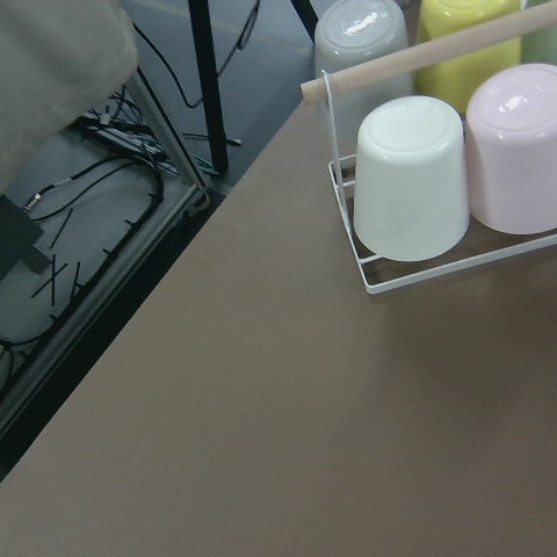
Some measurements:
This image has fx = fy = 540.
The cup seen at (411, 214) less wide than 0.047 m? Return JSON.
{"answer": false}

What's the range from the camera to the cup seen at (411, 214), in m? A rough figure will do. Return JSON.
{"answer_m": 0.32}

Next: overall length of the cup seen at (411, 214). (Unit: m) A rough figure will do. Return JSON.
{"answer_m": 0.10}

